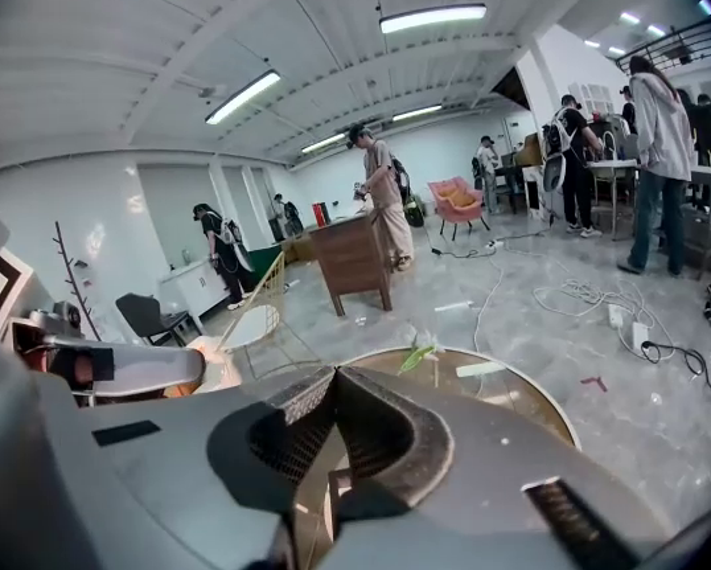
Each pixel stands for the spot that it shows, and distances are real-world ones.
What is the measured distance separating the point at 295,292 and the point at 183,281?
1438mm

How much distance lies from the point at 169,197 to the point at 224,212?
3.771ft

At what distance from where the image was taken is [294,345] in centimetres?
142.2

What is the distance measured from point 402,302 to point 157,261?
123.01 inches

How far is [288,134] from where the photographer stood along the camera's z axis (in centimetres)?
372.5

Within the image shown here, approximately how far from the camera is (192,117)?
5.734 feet

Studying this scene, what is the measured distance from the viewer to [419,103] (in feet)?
11.34

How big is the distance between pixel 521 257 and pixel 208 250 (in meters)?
4.47

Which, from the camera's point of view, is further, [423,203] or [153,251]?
[423,203]

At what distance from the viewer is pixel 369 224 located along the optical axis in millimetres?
1283

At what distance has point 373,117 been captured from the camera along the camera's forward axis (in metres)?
3.84

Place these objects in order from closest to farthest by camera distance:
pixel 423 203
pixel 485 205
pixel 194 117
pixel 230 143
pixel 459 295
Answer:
pixel 459 295 → pixel 194 117 → pixel 230 143 → pixel 485 205 → pixel 423 203

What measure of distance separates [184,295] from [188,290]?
0.09 metres

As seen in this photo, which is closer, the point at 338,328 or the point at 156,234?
the point at 338,328

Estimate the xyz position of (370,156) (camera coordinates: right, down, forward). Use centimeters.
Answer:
(17.6, -130.4, 180.9)

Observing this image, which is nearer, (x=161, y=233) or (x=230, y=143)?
(x=161, y=233)

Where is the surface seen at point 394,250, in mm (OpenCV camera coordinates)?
(453, -393, 2270)

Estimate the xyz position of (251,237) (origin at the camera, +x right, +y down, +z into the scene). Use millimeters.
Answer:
(-2293, -1038, 3981)

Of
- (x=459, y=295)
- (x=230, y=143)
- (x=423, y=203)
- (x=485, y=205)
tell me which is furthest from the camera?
(x=423, y=203)

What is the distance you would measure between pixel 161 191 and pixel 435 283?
159.22 inches

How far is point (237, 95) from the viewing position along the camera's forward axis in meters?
1.50

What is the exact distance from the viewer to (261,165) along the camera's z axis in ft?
13.89

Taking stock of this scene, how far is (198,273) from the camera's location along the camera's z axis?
2.16 meters
